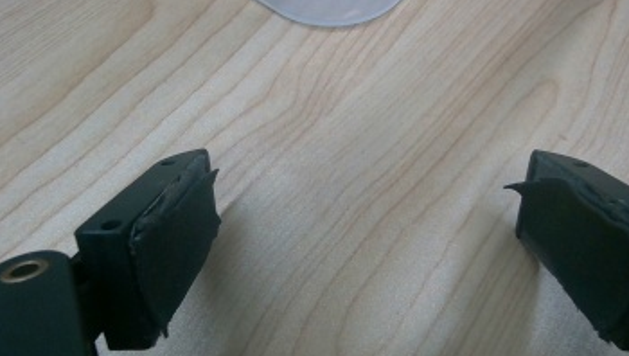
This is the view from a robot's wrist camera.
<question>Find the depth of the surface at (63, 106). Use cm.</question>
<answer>roughly 12.3 centimetres</answer>
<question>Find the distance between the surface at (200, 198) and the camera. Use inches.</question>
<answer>roughly 3.4 inches</answer>
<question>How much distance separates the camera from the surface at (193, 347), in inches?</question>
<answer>roughly 3.6 inches</answer>
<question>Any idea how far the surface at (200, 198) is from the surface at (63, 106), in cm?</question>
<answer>roughly 6.9 centimetres</answer>
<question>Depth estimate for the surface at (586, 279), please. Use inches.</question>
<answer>roughly 2.7 inches</answer>
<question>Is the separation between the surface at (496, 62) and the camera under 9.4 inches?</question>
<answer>yes</answer>
